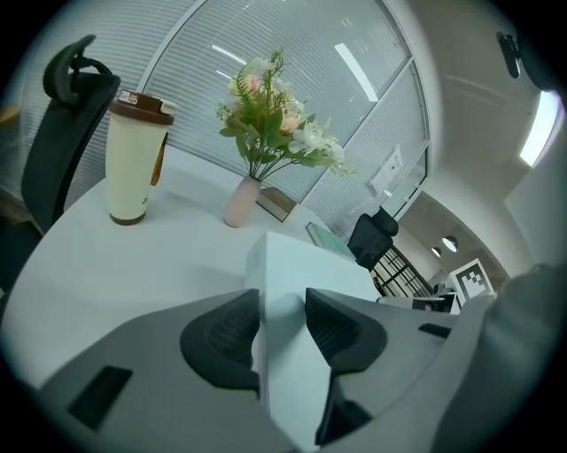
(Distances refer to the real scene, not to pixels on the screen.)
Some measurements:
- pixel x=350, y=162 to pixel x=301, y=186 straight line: 43.8 centimeters
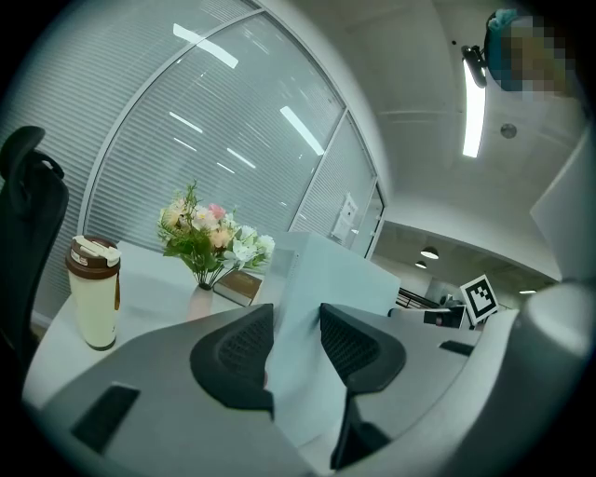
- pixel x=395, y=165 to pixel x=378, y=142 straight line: 111.2 centimeters
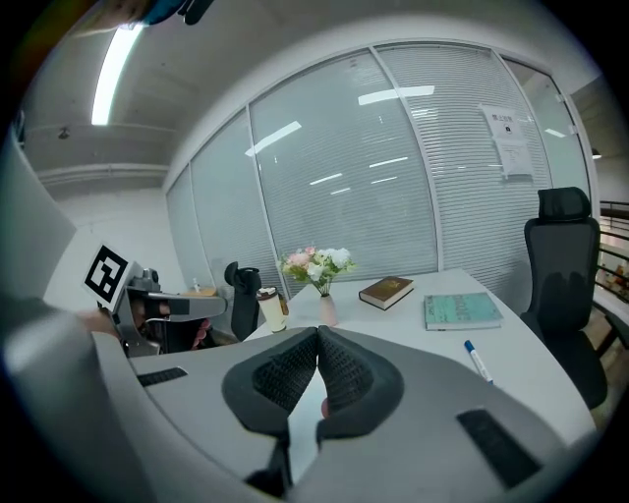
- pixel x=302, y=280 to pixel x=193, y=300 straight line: 42.3 centimeters
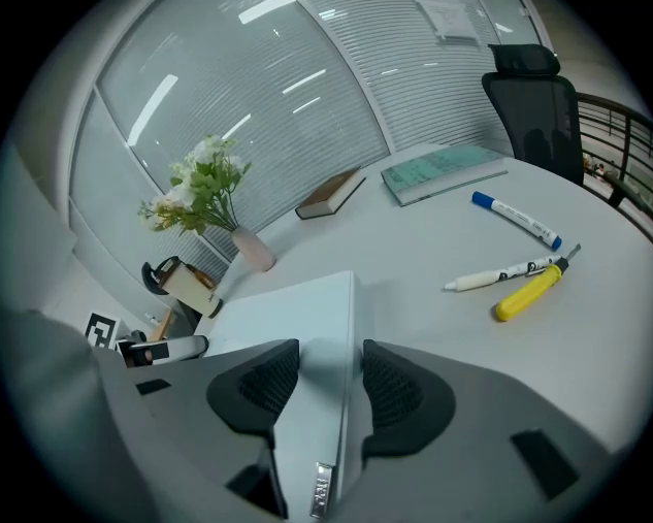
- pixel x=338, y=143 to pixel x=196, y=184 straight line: 62.0 centimeters
